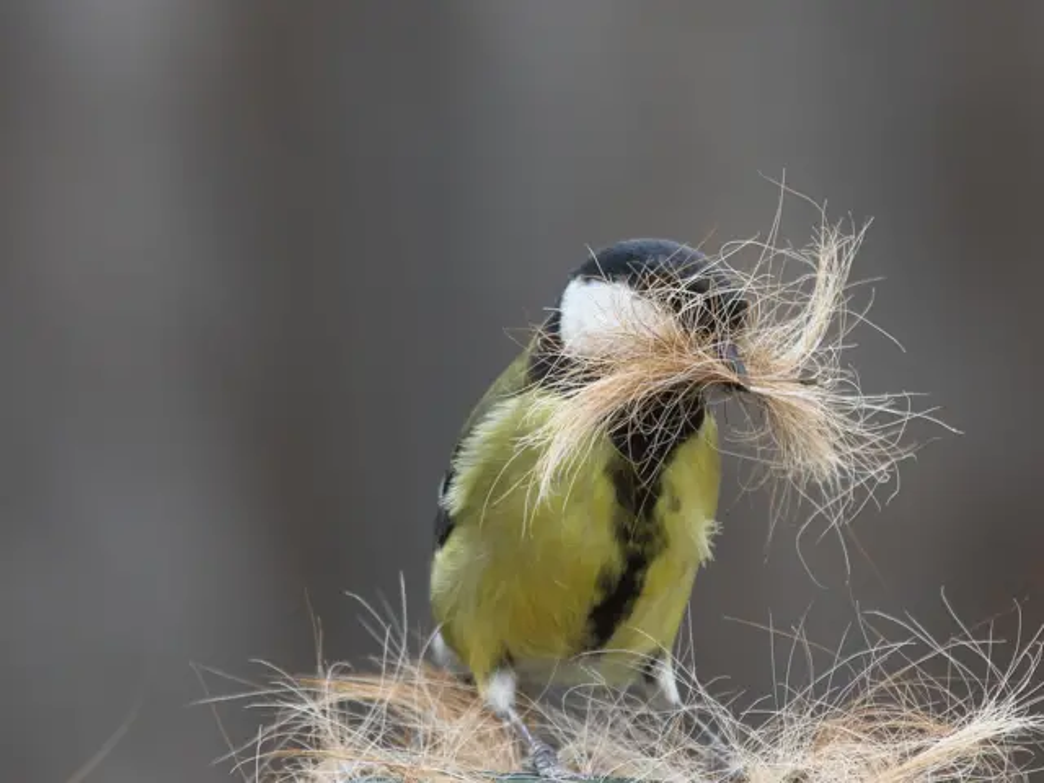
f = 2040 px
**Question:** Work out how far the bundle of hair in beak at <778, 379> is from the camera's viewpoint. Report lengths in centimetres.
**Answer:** 28.4 centimetres

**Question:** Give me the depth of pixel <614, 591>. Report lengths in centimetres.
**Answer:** 32.6 centimetres

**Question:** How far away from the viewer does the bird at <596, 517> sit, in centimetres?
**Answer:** 32.0 centimetres

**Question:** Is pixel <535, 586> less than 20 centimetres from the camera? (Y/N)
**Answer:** N

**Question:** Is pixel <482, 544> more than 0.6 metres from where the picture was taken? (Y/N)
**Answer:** N

